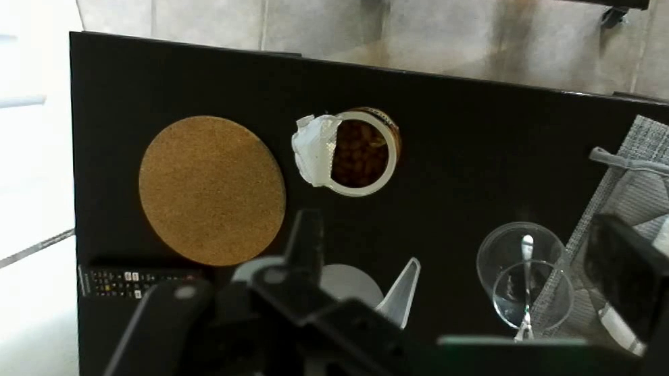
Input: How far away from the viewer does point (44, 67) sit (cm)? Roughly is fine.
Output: approx. 125 centimetres
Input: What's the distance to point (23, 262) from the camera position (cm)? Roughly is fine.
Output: approx. 111 centimetres
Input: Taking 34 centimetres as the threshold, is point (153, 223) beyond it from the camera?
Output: yes
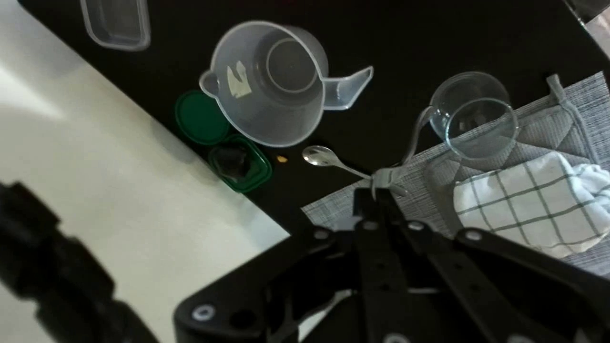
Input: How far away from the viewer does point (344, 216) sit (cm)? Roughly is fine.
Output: approx. 59 centimetres
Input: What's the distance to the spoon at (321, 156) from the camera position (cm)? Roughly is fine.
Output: approx. 53 centimetres
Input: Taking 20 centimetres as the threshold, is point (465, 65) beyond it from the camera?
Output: yes
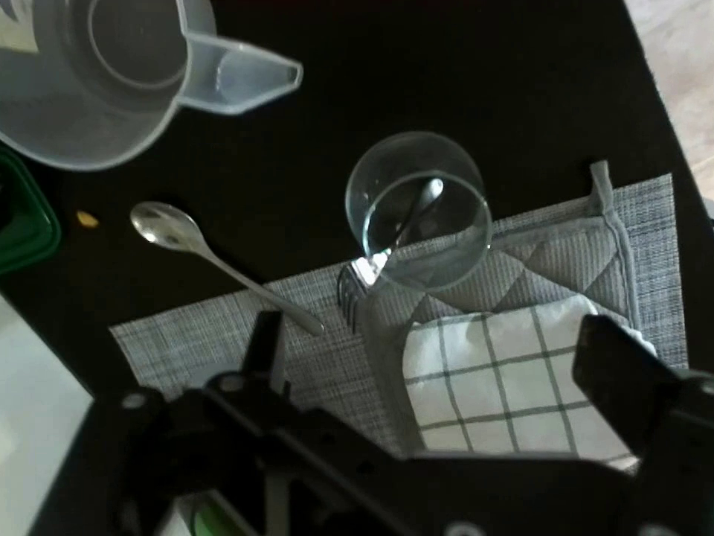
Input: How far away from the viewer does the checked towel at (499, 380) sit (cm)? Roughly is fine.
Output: approx. 40 centimetres
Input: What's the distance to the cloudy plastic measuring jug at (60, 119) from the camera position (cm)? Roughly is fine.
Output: approx. 31 centimetres
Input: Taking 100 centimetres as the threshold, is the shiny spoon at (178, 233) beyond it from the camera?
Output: no
